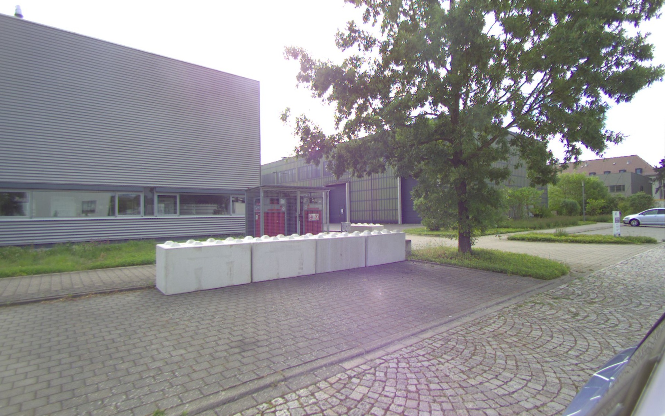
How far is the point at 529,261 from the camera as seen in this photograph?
866 cm

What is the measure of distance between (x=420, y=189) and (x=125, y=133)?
42.7 ft

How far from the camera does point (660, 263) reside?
29.2 ft

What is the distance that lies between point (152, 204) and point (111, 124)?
12.1 ft

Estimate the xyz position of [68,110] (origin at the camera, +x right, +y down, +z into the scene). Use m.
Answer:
(-10.59, -3.66, 14.01)

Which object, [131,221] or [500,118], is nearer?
[500,118]

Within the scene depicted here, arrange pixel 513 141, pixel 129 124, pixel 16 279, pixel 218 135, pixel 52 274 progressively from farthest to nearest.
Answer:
pixel 218 135
pixel 129 124
pixel 513 141
pixel 52 274
pixel 16 279

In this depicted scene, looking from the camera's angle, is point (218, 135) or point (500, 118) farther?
point (218, 135)

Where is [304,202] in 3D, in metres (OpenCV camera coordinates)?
(-0.90, -0.05, 13.23)

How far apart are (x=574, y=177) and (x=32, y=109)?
59.2 meters

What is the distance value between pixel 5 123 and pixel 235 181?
30.2ft

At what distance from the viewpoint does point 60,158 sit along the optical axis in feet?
45.3

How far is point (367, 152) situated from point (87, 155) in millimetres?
12320

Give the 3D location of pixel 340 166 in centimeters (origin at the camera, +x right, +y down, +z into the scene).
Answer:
(36, -108, 1023)

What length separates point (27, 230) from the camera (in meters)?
13.1

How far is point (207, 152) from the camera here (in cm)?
1750

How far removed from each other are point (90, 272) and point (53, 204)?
34.5 feet

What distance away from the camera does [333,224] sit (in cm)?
4138

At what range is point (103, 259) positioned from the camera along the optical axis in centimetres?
905

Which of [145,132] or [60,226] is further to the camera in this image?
[145,132]

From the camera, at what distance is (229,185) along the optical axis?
716 inches

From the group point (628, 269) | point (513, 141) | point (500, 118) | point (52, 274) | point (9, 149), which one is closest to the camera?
point (52, 274)

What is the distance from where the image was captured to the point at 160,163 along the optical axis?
16156mm
